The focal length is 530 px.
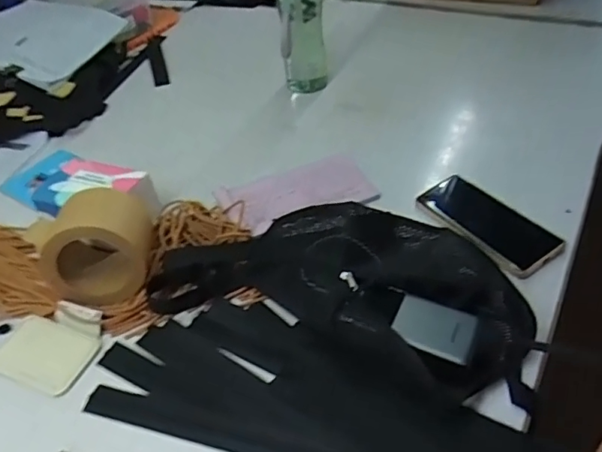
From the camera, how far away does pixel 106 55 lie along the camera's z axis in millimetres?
918

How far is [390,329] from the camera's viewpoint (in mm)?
478

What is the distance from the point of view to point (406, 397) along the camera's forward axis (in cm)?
46.8

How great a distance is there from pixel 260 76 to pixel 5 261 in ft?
1.614

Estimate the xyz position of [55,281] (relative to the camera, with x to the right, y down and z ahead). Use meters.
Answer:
(-0.255, 0.057, 0.554)

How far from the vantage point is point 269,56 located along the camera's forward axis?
0.849 m

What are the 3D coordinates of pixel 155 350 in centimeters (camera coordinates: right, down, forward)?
(-14.8, 12.7, 54.4)

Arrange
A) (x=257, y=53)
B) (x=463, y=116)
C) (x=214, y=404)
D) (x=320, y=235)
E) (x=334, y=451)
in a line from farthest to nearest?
(x=463, y=116), (x=257, y=53), (x=320, y=235), (x=214, y=404), (x=334, y=451)

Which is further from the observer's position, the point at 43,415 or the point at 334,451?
the point at 43,415

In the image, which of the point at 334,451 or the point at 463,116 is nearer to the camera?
the point at 334,451

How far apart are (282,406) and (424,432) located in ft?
0.412

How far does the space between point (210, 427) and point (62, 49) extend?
750 mm

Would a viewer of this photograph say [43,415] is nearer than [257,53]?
Yes

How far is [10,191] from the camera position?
761 millimetres

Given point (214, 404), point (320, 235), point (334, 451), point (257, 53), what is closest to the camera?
point (334, 451)

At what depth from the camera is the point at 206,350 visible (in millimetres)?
539

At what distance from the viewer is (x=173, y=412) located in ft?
1.617

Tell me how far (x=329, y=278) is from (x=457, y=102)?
35.00 inches

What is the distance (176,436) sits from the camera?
47.4 cm

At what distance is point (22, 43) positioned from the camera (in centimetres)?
93.9

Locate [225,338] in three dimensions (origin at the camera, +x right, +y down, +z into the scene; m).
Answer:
(-0.077, 0.115, 0.546)

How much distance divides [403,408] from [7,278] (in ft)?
1.537

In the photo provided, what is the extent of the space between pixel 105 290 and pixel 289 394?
228 mm
